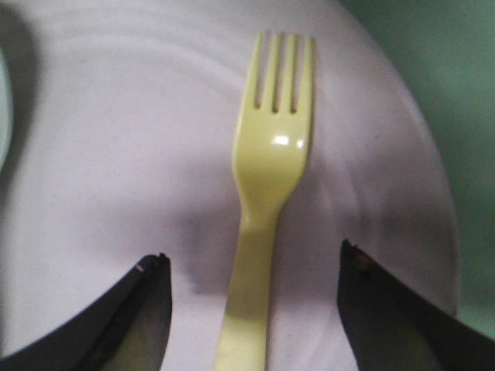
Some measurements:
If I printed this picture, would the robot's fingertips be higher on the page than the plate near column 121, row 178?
no
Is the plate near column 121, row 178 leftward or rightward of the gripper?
left
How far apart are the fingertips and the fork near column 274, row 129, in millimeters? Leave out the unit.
51
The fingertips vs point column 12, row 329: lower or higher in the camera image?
higher
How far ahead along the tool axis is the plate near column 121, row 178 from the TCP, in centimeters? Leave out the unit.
3.7
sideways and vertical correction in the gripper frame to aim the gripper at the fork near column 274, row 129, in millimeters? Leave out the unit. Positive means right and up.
7, 40
